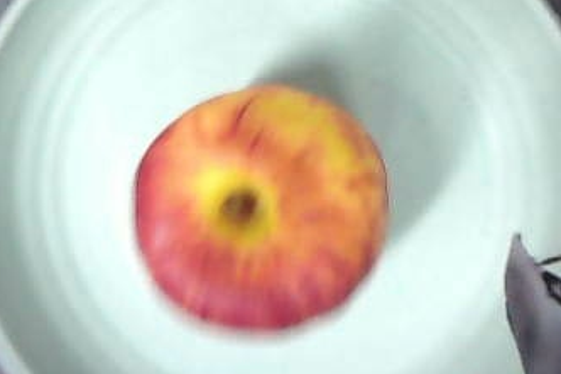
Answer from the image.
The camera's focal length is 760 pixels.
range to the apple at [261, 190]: 18.5cm.
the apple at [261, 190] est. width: 6.4cm.
